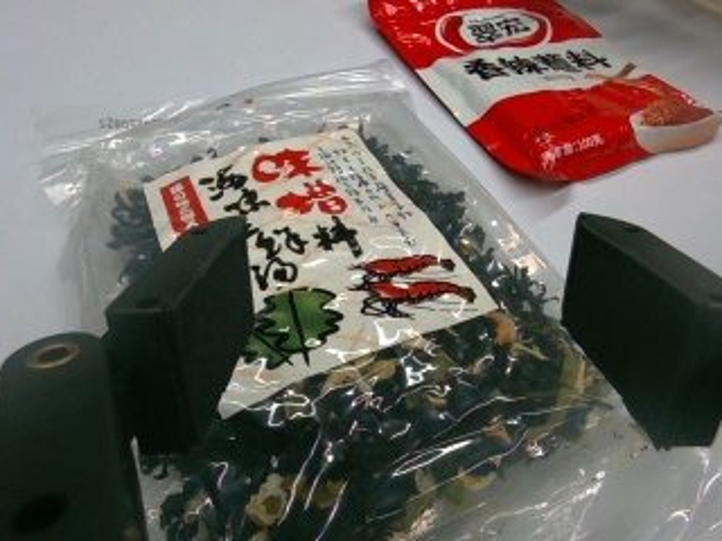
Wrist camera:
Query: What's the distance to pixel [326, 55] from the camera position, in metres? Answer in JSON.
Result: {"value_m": 0.317}
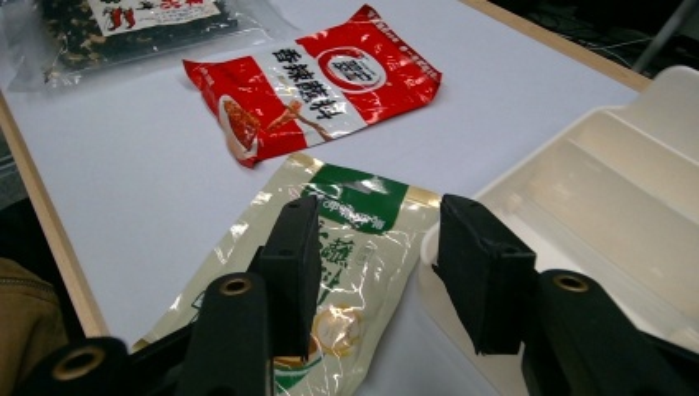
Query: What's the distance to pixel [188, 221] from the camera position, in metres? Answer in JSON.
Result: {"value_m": 0.258}
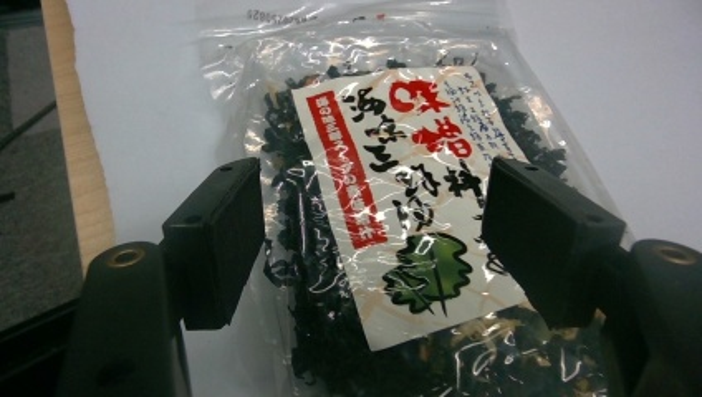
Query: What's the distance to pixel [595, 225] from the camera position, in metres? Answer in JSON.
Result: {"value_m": 0.073}
